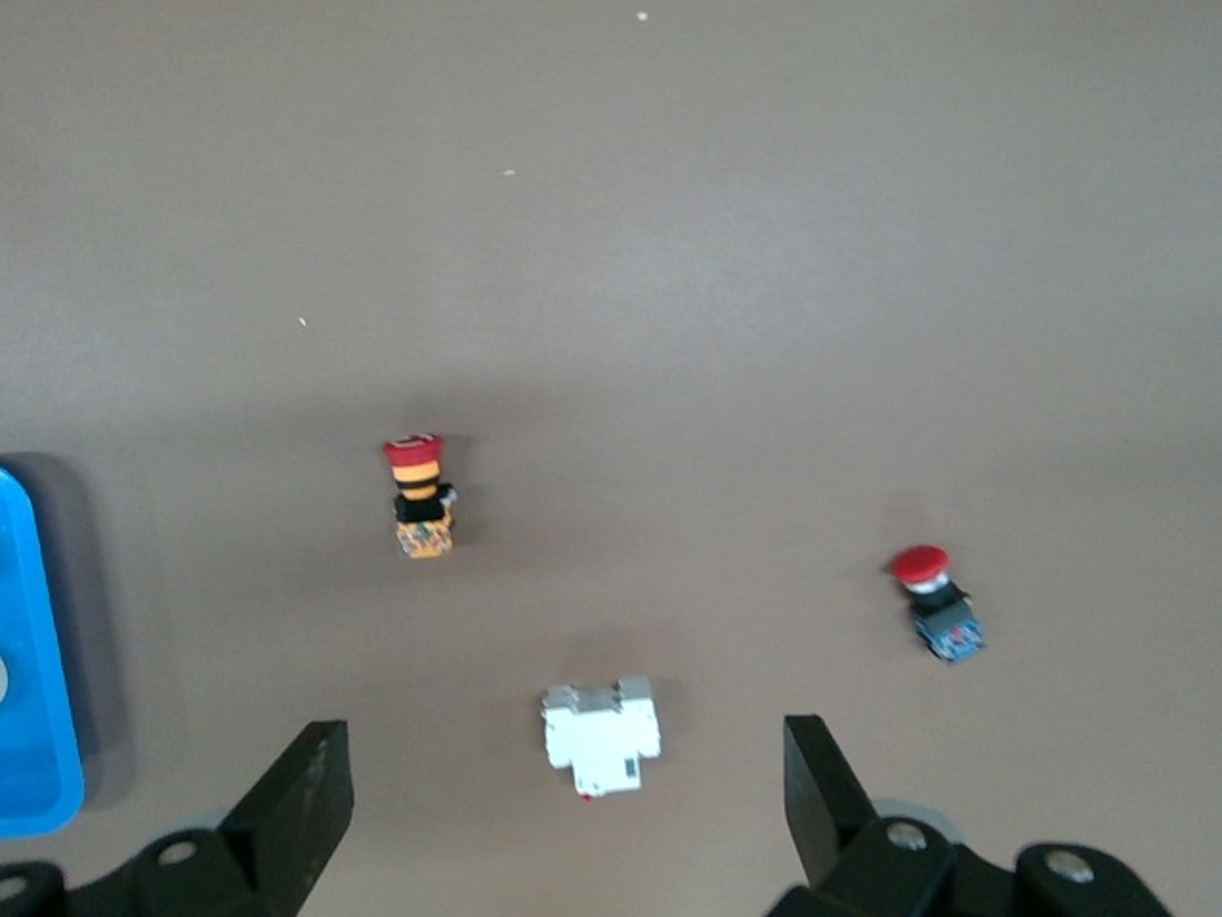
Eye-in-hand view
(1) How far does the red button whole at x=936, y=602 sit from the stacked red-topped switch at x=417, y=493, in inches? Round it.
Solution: 14 in
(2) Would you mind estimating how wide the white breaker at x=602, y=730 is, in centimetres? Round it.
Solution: 8 cm
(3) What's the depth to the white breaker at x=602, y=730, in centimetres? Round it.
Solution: 51 cm
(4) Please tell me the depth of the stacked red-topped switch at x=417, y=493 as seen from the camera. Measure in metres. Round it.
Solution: 0.48 m
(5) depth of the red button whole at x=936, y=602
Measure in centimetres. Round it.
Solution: 51 cm
